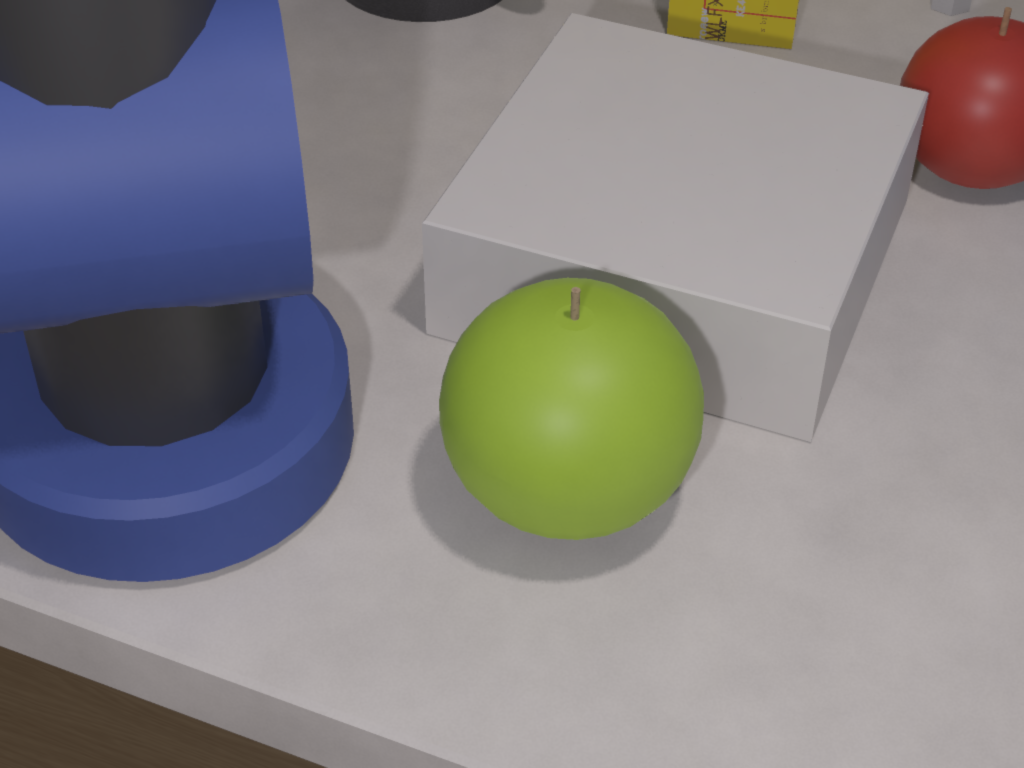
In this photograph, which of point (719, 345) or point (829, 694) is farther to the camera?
point (719, 345)

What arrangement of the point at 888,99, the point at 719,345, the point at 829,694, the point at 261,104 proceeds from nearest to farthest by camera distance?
the point at 261,104 < the point at 829,694 < the point at 719,345 < the point at 888,99

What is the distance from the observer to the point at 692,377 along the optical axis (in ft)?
1.636

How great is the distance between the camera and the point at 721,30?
2.346 feet

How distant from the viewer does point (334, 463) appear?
528 mm

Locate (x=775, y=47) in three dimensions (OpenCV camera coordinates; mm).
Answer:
(108, -138, 716)

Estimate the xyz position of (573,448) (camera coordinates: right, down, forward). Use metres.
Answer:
(0.017, 0.018, 0.477)

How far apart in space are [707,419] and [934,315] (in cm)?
9.6

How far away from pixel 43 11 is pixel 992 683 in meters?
0.309

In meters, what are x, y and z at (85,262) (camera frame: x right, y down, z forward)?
(-0.108, -0.031, 0.440)

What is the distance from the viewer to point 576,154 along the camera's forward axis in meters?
0.581

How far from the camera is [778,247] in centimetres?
54.7

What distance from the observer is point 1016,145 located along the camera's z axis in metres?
0.613

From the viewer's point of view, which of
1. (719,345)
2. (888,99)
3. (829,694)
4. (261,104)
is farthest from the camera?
(888,99)

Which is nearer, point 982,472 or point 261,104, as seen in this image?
point 261,104

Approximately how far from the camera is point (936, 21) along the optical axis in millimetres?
731

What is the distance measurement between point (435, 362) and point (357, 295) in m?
0.044

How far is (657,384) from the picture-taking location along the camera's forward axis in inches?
19.08

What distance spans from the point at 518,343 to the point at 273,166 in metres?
0.090

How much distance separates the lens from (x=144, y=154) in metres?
0.431

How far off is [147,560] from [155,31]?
15.7 cm

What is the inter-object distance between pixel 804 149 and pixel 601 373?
14.9 centimetres
